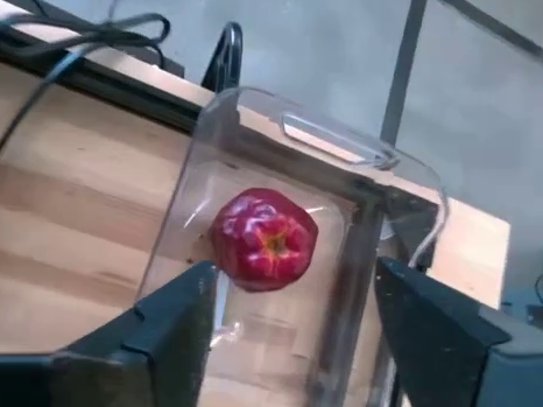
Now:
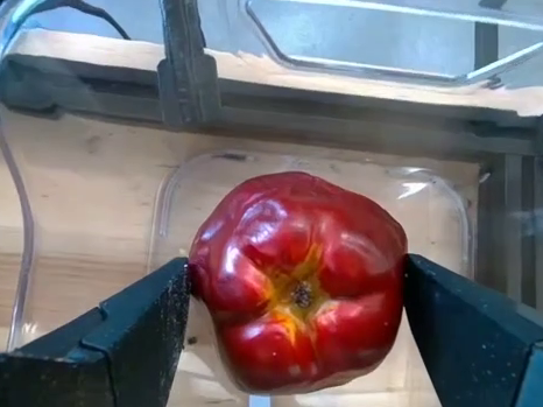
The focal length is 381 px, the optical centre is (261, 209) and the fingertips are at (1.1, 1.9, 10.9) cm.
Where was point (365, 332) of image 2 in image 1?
[298, 265]
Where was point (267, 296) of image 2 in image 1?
[263, 244]
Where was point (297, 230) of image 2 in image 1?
[281, 220]
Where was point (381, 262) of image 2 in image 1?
[309, 239]
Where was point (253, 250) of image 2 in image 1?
[261, 224]
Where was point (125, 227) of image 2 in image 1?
[157, 187]
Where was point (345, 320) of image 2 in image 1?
[292, 258]
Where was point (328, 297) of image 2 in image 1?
[287, 248]
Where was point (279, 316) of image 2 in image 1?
[266, 252]
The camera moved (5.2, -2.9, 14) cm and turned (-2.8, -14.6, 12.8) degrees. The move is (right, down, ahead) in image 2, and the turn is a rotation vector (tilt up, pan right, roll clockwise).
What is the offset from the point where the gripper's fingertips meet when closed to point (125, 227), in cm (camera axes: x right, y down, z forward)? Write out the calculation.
Match in image 1: (157, 187)
Lens distortion: small
With the camera's turn undone = (157, 187) rotated by (2.8, 14.6, -12.8) degrees = (251, 182)
Disparity in x = 251 - 125 = 126 px
Pixels from centre = 251 - 261 = -10 px
Depth = (focal length × move right - pixels from centre × move ahead) / disparity = (381 × 5.2 - (-10) × 14) / 126 = (1981.2 - (-140)) / 126 = 2121.2 / 126 = 16.8 cm
Right of the camera = (x - centre x) × depth / focal length = (125 - 261) × 16.8 / 381 = -6.0 cm
Down from the camera = (y - centre y) × depth / focal length = (227 - 209) × 16.8 / 381 = 0.8 cm
From the fingertips = (right, down, depth) - fingertips = (-6.0, 0.8, 16.8) - (1.1, 1.9, 10.9) = (-7.1, -1.1, 5.9) cm
Is that point where the fingertips would close? no
